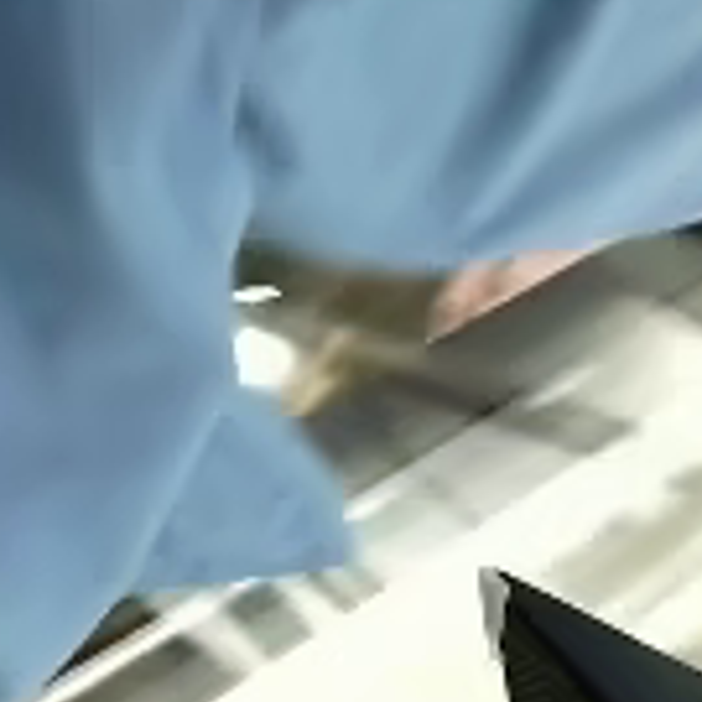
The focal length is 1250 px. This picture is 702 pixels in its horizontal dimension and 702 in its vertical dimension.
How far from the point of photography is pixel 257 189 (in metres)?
0.316

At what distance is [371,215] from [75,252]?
0.100 meters

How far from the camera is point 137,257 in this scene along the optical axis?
0.282 m

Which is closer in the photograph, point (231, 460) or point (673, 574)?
point (231, 460)

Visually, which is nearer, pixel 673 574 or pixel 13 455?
pixel 13 455

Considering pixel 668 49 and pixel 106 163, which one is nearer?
pixel 106 163

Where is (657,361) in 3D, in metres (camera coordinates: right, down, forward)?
(0.112, 0.004, 0.476)

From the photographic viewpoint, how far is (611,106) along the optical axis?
390mm

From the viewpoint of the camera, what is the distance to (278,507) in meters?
0.364

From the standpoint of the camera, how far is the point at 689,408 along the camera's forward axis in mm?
494

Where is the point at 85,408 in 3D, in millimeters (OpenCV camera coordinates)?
(-64, 14, 296)

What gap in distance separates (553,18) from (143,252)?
140 millimetres

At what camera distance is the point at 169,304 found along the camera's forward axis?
294 mm

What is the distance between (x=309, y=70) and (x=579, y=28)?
9.3cm

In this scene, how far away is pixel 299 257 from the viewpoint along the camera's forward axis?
13.52 inches

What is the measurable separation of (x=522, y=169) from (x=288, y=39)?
10.8 cm

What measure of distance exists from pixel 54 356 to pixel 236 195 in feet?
0.200

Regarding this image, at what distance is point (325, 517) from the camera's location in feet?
1.254

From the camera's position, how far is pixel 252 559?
1.204 feet

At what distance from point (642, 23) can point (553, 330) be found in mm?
104

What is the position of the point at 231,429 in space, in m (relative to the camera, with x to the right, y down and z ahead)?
(-0.032, 0.021, 0.338)
